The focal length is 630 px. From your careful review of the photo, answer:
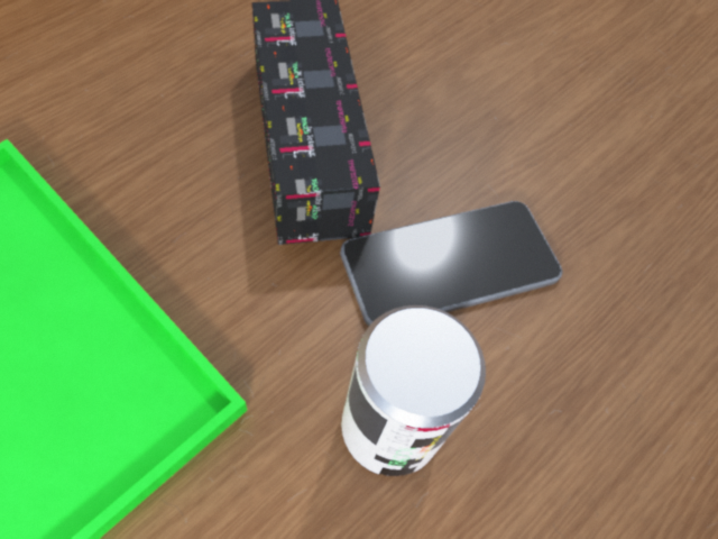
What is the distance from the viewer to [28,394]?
1.338ft

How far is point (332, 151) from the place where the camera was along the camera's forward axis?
1.487 ft

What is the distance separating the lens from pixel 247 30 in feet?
1.982

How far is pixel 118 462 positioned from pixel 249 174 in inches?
9.68

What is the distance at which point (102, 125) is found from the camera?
0.531 meters

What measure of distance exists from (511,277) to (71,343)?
0.324 m

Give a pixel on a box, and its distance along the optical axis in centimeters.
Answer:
(313, 122), 46.5 centimeters

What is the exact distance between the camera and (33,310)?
1.436 feet

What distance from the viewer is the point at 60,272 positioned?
45.4cm

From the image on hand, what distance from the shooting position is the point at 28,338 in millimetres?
427

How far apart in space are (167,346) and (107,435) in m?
0.070

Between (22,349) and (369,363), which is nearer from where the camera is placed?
(369,363)

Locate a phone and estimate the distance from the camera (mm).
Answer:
(450, 261), 485 mm

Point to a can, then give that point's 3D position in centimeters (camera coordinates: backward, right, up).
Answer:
(410, 387), at (-31.1, 2.5, -5.8)

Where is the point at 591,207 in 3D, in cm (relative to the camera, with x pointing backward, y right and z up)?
(-53.4, 19.3, 5.2)

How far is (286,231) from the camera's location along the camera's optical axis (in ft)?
1.549

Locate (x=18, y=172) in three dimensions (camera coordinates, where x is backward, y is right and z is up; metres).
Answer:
(-0.495, -0.276, 0.079)

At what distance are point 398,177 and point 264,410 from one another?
8.90 inches

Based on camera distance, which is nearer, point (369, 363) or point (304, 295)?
point (369, 363)
